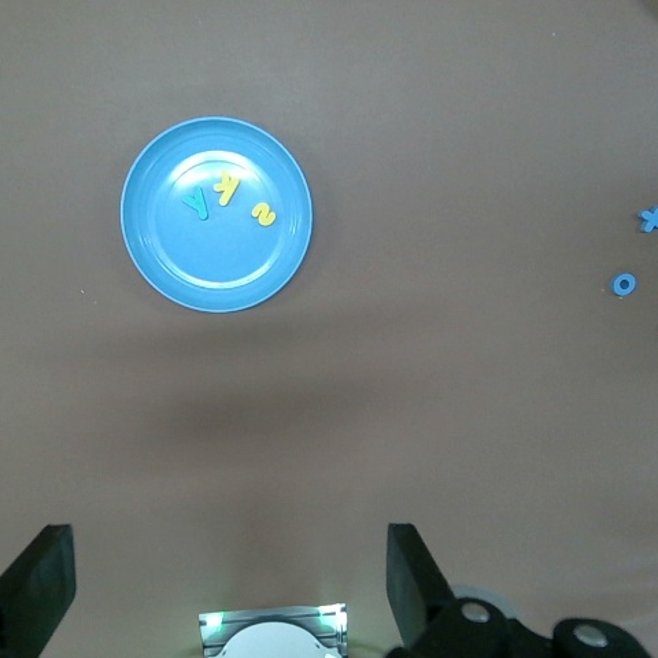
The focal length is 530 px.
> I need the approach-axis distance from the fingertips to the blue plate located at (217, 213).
16.3 inches from the fingertips.
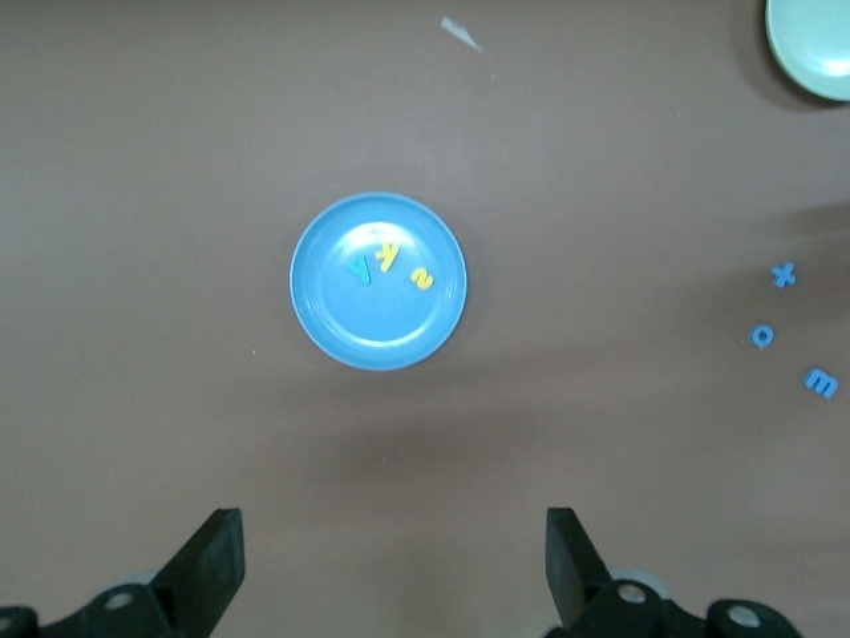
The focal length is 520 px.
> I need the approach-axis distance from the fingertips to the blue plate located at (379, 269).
17.1 inches from the fingertips.
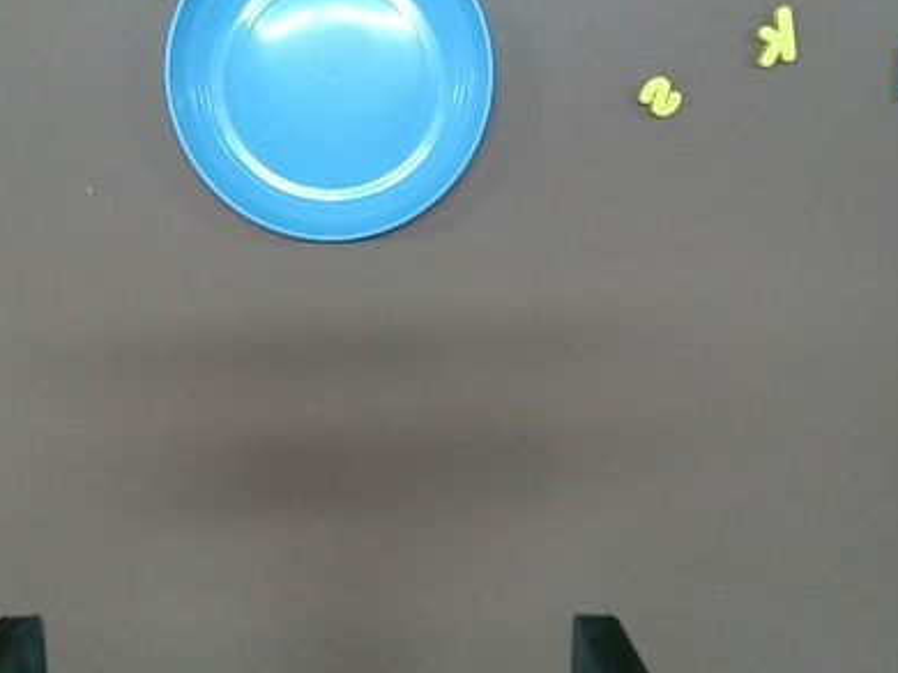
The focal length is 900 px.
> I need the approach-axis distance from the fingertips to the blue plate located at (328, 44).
15.8 inches from the fingertips.
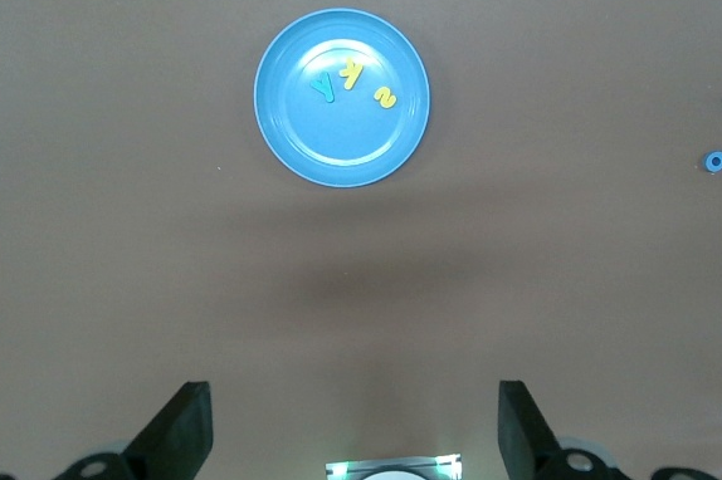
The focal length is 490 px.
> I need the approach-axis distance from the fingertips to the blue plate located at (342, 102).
16.3 inches from the fingertips.
